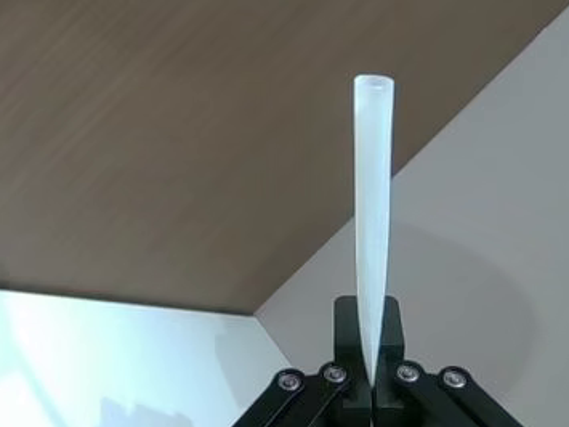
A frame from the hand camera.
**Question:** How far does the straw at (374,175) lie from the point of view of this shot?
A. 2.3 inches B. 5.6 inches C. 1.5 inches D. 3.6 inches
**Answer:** B

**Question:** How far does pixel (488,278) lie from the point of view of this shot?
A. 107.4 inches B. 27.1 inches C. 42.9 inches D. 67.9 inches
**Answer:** B

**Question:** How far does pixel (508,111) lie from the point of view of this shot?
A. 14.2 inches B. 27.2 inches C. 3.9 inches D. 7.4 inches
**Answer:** B

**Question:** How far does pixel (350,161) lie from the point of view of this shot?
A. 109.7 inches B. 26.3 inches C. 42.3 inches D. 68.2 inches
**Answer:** B

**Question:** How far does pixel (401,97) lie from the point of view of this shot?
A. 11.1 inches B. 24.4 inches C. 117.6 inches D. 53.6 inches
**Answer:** B

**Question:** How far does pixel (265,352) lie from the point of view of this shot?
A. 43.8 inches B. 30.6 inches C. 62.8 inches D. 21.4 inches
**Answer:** B

